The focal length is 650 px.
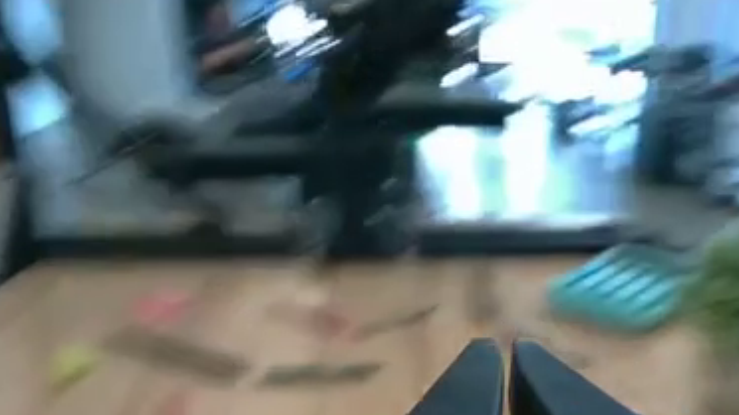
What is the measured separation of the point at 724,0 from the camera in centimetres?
300.0

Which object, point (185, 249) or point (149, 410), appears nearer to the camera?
point (149, 410)

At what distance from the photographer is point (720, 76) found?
306.5 centimetres

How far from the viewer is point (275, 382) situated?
1.582ft

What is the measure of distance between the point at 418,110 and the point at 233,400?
336mm

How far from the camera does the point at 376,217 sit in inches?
29.74

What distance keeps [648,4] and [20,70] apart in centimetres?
294.2

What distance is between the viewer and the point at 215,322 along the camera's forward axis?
23.11 inches

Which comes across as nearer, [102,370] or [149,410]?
[149,410]

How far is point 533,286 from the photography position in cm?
66.6

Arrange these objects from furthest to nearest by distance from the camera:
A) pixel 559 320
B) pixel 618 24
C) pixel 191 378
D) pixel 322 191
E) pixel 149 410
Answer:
pixel 618 24
pixel 322 191
pixel 559 320
pixel 191 378
pixel 149 410

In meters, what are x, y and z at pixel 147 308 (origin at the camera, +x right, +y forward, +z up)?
(-0.201, 0.619, -0.094)

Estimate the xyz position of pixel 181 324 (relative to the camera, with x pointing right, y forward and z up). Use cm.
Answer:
(-16.2, 58.3, -10.3)

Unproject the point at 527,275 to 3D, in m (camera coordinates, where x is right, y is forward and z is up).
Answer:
(0.175, 0.700, -0.075)

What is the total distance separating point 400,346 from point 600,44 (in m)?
2.889

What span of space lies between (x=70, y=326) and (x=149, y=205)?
9.07 inches

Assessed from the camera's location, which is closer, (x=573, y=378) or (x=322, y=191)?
(x=573, y=378)

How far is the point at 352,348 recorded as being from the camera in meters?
0.533

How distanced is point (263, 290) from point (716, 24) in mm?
3127

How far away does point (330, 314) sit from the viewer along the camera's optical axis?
0.602 meters

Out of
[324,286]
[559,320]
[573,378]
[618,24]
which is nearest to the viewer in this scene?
[573,378]

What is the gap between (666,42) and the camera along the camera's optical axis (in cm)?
306.9

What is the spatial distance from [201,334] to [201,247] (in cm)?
21.0
